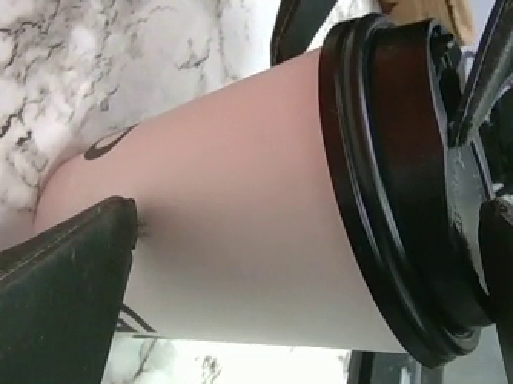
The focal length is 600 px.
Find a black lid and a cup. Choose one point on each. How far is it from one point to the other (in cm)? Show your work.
Black lid: at (412, 192), depth ≈ 12.6 cm
Cup: at (306, 200), depth ≈ 12.9 cm
Offset in the image plane ≈ 2.2 cm
Depth offset = 12.9 − 12.6 = 0.3 cm
Total distance = √(offset in the image plane² + depth offset²) = √(2.2² + 0.3²) = 2.2 cm
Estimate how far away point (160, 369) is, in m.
0.210
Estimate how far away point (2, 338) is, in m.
0.090
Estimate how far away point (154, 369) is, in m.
0.208
